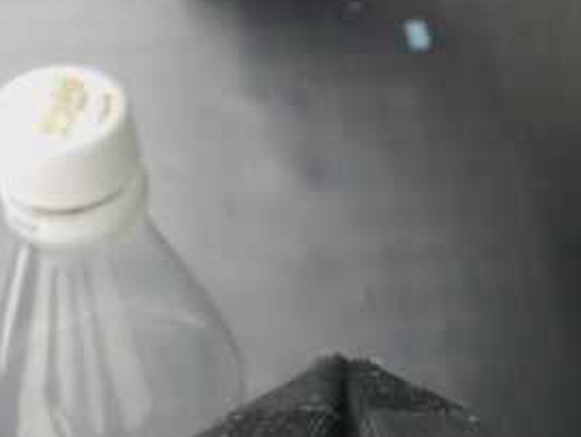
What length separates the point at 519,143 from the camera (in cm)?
61.7

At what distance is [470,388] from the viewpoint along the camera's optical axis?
508mm

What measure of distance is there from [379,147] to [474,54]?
0.08 metres

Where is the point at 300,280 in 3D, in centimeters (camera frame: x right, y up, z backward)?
(0.4, -2.5, -55.7)

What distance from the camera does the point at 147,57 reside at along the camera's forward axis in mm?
681

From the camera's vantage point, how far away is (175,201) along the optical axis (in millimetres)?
598

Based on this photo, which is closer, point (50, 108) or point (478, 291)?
point (50, 108)

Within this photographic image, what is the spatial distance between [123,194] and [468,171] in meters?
0.27

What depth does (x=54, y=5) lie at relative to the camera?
721 mm

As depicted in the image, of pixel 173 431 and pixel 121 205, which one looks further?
pixel 173 431

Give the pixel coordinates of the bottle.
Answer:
[93, 354]

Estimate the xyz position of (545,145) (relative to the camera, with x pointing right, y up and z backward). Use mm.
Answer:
(112, 32, -614)

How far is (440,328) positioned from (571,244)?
7.2 cm

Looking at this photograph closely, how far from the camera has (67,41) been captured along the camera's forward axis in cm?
69.5

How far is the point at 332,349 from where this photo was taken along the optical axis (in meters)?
0.53

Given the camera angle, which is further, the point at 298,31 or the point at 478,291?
the point at 298,31

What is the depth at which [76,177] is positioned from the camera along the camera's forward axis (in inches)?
13.37

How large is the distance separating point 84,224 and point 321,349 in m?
0.19
